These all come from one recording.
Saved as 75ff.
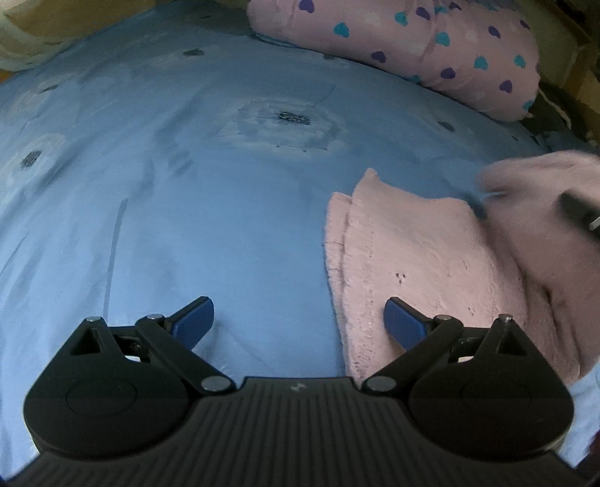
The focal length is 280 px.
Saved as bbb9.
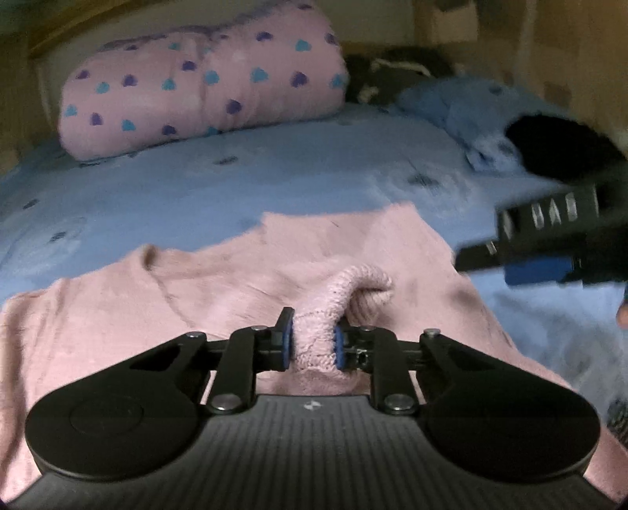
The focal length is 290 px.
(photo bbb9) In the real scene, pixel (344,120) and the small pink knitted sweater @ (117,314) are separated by 75.0 cm, point to point.
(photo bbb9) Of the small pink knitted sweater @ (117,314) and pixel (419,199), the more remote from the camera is pixel (419,199).
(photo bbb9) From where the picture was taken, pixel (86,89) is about 54.3 cm away.
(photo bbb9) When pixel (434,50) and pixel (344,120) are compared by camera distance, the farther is pixel (434,50).
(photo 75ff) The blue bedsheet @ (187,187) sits 25.1 cm from the camera.
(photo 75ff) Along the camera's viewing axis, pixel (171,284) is 18.7 cm out.
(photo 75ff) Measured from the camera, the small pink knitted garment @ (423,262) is 19.9 cm away.
